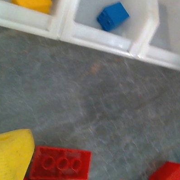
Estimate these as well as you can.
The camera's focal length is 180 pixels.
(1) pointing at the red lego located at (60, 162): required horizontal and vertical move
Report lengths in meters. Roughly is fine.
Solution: left 0.07m; down 0.11m
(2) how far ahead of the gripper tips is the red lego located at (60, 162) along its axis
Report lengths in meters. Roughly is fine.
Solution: 0.07m
